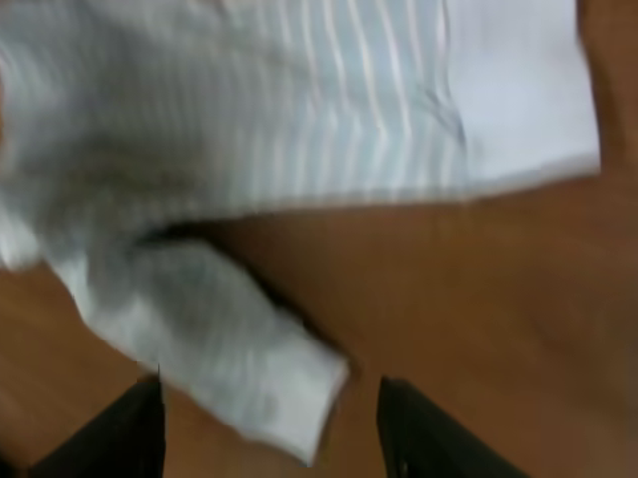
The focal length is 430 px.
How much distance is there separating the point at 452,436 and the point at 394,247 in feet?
0.342

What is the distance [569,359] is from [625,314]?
0.90 inches

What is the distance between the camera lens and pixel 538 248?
146mm

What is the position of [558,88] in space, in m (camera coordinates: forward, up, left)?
(0.131, 0.044, -0.070)

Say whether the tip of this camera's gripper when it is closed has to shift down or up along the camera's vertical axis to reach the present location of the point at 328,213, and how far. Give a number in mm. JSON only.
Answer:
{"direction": "up", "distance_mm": 45}

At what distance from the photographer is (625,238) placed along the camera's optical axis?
13.5 cm

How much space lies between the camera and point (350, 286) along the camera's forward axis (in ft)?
0.594

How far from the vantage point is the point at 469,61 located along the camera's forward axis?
0.139 m

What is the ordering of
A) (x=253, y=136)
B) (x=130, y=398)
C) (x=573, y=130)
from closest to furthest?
(x=130, y=398), (x=573, y=130), (x=253, y=136)

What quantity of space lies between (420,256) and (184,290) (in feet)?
0.359

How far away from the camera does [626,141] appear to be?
128mm

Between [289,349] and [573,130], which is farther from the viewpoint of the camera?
[289,349]

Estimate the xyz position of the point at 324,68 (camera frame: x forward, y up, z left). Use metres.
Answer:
(0.160, 0.063, -0.002)

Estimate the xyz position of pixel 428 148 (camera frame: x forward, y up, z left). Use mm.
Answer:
(152, 31, -37)

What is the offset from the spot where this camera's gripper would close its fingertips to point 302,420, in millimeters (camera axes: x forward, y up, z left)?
(111, -52, 0)

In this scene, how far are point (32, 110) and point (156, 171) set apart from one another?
0.226ft

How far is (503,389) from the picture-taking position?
16.4cm

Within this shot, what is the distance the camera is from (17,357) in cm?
35.1

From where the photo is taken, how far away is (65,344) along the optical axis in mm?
304

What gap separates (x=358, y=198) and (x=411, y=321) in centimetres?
5.3

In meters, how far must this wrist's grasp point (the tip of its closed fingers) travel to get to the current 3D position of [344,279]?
0.091

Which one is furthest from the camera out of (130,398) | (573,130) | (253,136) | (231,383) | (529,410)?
(231,383)

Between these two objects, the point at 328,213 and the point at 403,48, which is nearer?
the point at 403,48

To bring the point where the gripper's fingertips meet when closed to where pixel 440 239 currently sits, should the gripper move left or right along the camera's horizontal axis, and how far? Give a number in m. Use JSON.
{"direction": "right", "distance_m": 0.052}

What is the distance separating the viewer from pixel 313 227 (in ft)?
0.595

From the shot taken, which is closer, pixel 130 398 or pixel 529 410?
pixel 130 398

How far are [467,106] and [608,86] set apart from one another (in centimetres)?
3.7
